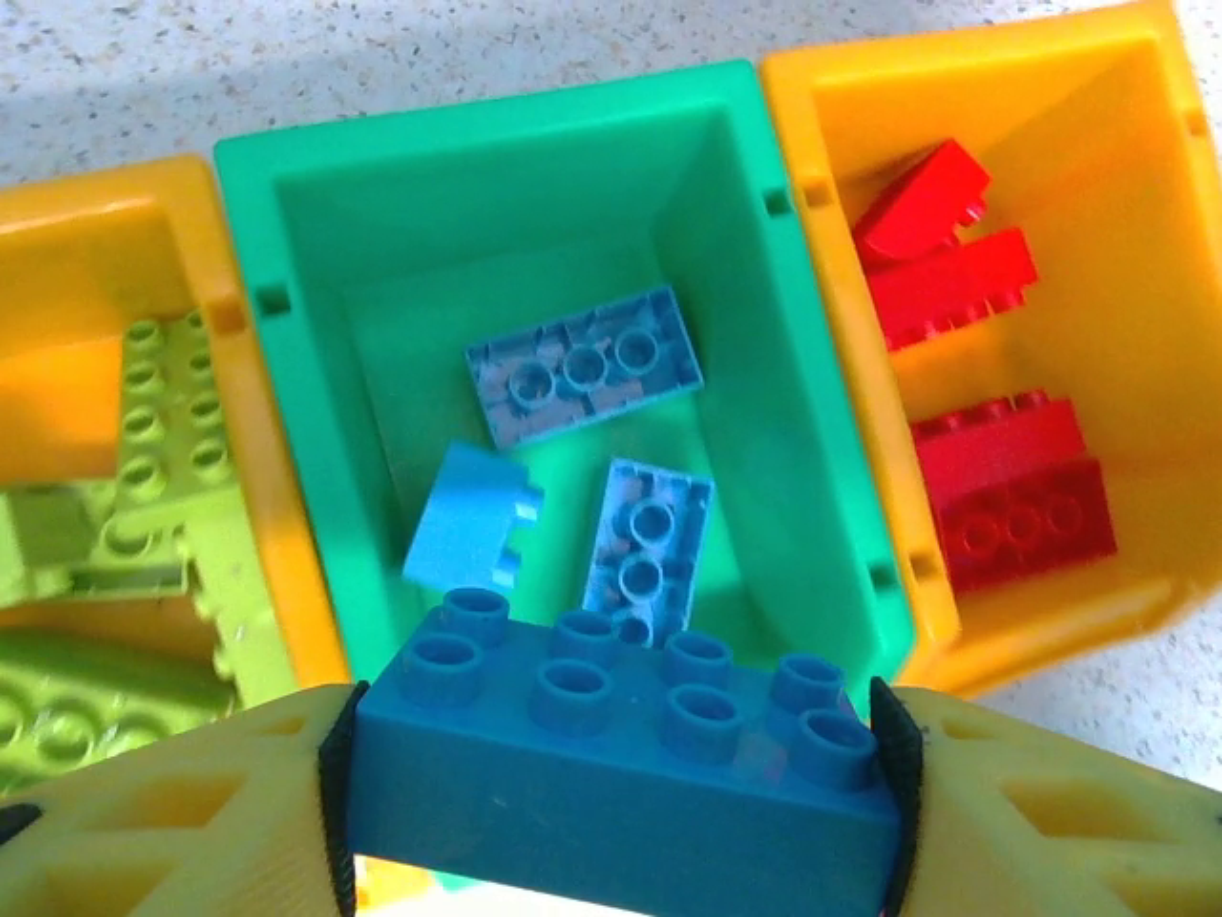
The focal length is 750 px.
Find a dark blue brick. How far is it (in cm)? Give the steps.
Location: (619, 736)
Opposite edges: (359, 709), (902, 820)
Size in the image = √((902 - 359)² + (820 - 709)²) = 554 px
Physical size ≈ 5.8 cm
Distance from the camera = focal length × physical size / size in the image = 750 × 5.8 / 554 = 7.9 cm
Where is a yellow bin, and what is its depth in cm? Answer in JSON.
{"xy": [77, 251], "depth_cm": 15.8}
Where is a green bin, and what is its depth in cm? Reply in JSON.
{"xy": [480, 134], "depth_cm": 15.9}
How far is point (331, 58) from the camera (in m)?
0.230
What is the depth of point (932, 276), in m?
0.225
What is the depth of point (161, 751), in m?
0.073
